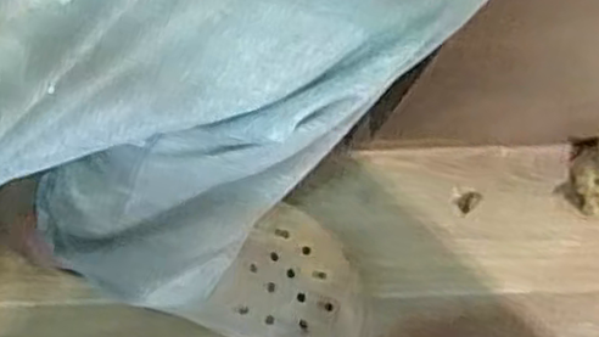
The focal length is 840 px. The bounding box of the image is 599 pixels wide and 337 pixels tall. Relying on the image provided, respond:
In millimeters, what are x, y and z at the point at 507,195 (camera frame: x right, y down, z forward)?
(175, 22, 737)

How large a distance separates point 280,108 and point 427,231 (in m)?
0.447

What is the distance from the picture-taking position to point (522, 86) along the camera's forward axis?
1.663ft

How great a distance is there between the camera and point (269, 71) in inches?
11.24

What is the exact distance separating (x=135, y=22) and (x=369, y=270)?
0.488 metres

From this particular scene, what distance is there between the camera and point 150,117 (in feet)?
1.017

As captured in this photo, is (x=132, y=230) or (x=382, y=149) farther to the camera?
(x=382, y=149)

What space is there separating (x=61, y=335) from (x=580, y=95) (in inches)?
17.05

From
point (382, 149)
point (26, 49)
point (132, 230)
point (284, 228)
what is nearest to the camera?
point (26, 49)

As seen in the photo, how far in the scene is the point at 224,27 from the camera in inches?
10.51

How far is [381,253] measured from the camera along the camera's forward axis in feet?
2.372

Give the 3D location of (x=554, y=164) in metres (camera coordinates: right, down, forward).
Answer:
(0.217, -0.004, 0.743)

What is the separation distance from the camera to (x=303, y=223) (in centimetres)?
67.3

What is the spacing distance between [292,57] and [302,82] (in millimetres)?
13

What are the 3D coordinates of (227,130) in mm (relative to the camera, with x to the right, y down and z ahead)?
(-28, -15, 324)

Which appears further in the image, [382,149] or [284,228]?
[382,149]

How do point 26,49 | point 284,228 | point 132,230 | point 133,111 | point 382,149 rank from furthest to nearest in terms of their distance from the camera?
point 382,149, point 284,228, point 132,230, point 133,111, point 26,49

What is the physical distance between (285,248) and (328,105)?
14.50 inches

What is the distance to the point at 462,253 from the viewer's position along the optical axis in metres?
0.728

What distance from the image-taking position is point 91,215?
21.54 inches

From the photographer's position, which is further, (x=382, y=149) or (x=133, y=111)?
(x=382, y=149)

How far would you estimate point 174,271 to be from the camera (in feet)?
1.783

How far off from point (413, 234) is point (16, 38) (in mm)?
507
